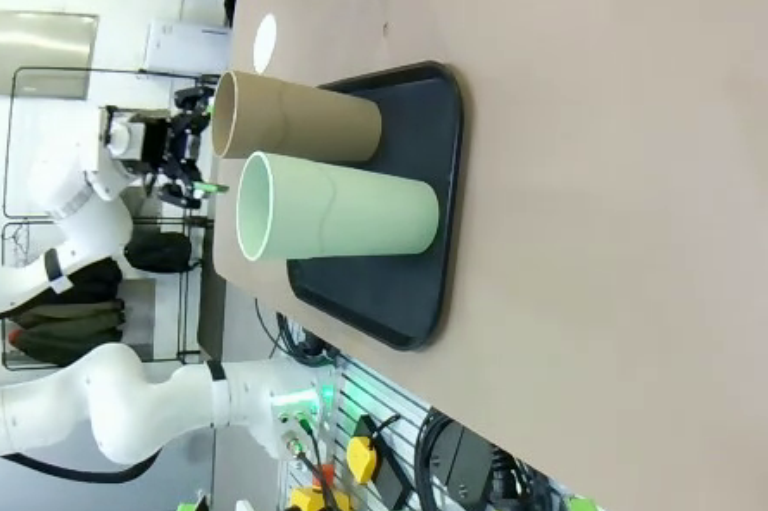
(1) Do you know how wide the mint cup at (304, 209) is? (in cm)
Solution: ~7.3 cm
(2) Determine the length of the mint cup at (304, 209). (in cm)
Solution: ~17.3 cm
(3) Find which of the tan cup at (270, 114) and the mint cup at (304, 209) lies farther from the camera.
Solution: The tan cup
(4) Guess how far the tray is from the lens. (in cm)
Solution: ~61.0 cm
